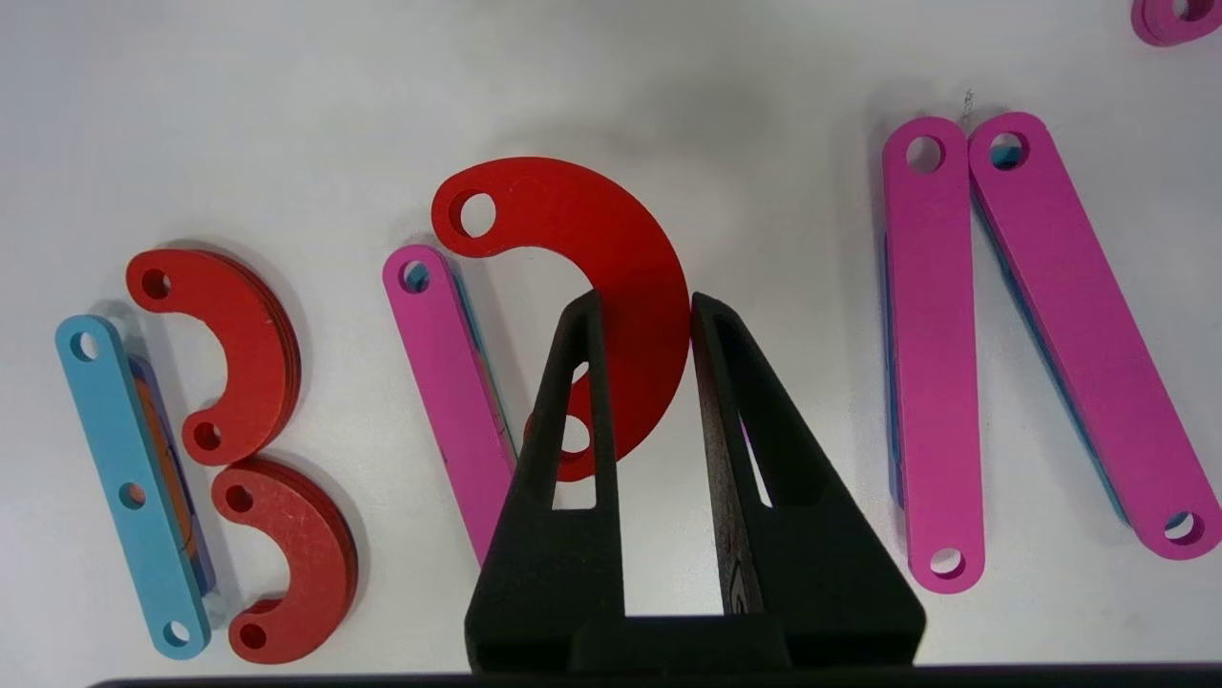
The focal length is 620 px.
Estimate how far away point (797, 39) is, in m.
0.166
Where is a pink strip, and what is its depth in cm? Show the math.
Position in the image: (450, 383)
Opposite edges: (426, 410), (492, 388)
Span in the image = √((492 − 426)² + (410 − 388)²) = 70 px
Real span ≈ 2.2 cm
Distance = focal length × real span / span in the image = 620 × 2.2 / 70 = 19.5 cm
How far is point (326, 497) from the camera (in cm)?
20.5
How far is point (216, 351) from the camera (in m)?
0.202
